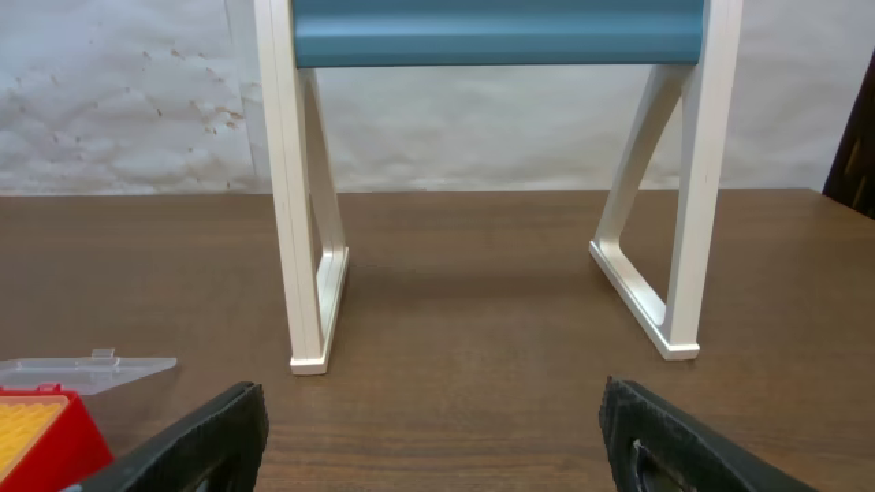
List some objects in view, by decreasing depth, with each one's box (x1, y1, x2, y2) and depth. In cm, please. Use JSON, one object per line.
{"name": "clear plastic lid", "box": [0, 348, 176, 395], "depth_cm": 33.2}
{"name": "red plastic box", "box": [0, 385, 113, 492], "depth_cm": 24.0}

